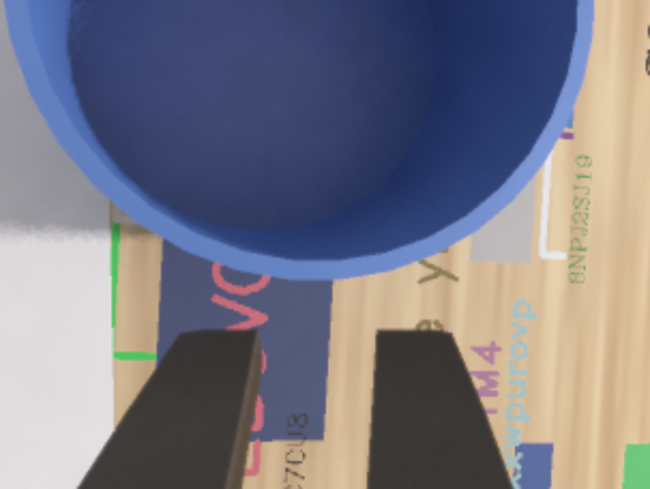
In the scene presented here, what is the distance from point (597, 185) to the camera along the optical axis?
258 millimetres

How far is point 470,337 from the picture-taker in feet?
0.836

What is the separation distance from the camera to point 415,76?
0.243 metres

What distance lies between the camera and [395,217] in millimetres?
193

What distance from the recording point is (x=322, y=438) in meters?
0.250

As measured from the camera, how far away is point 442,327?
0.253m

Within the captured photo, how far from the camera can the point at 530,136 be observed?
0.540 ft

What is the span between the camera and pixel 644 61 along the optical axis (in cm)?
25.8

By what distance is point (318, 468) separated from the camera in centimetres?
25.1
